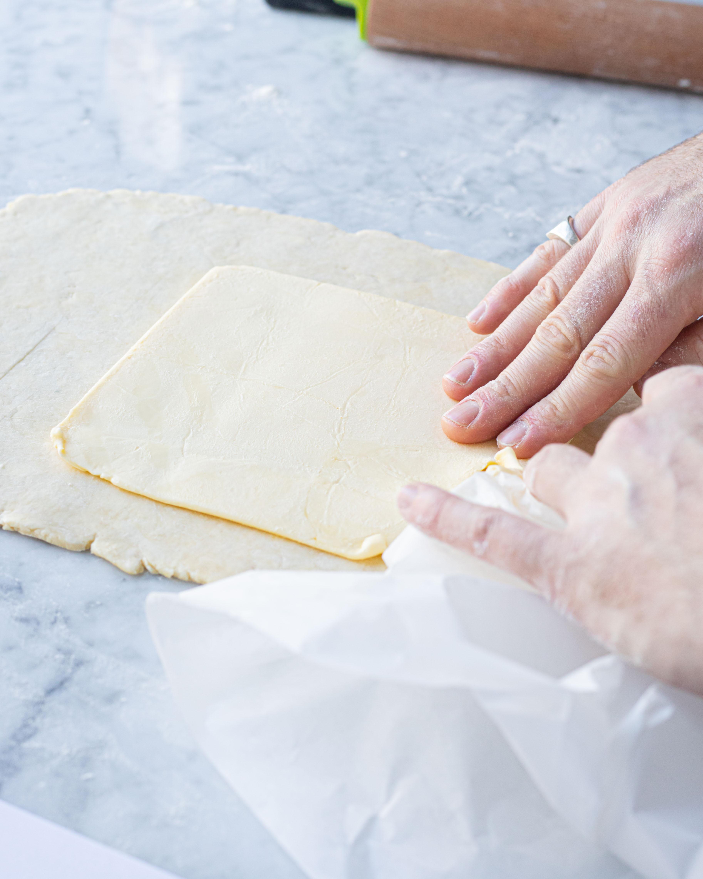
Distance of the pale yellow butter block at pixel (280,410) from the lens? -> roughly 529 millimeters
